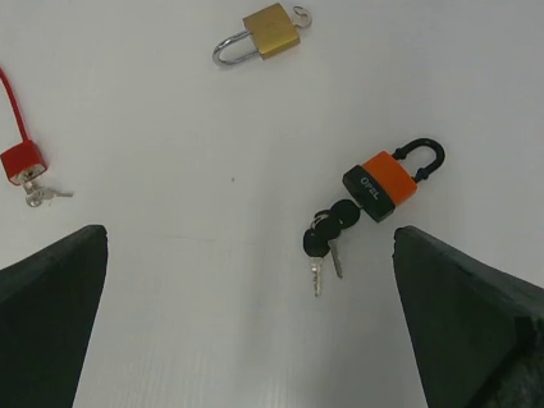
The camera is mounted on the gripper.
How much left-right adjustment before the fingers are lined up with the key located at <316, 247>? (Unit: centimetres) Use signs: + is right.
+5.2
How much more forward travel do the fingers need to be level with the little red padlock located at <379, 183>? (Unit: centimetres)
16.6
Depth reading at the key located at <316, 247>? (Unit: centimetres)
40.0
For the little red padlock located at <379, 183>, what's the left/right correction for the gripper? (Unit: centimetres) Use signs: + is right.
+10.0
